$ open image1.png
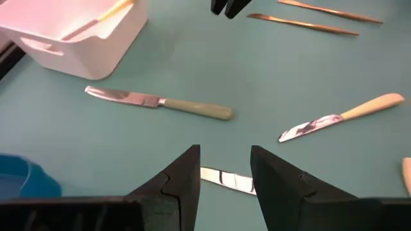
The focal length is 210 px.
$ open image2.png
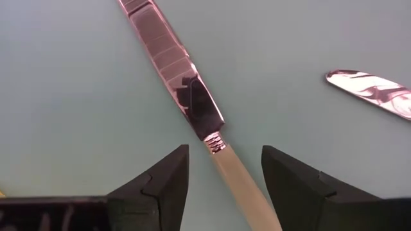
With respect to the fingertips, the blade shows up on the right side of the frame.
